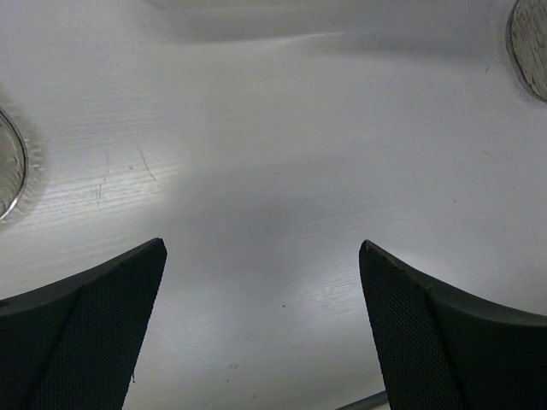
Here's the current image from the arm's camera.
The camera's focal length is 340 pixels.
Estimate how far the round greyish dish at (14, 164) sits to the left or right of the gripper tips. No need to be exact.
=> 21 cm left.
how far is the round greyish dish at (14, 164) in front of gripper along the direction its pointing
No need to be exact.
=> ~11 cm.
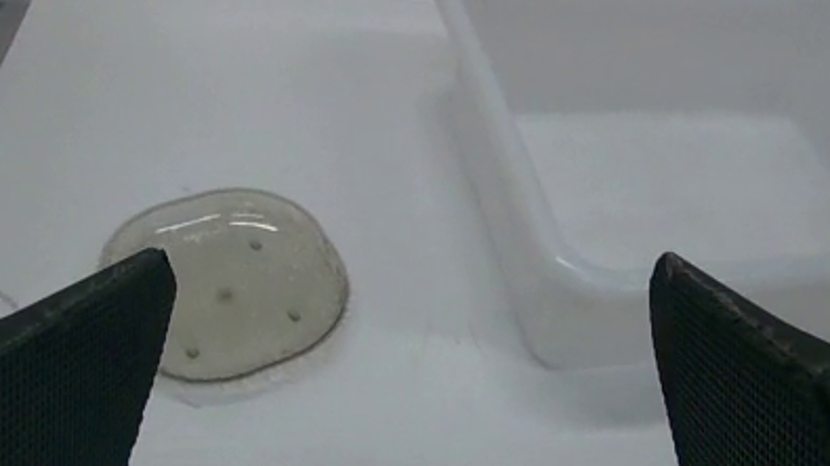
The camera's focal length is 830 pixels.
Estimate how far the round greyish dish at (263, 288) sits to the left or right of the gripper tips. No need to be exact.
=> 11 cm left.
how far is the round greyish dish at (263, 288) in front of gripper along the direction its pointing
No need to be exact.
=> ~19 cm.
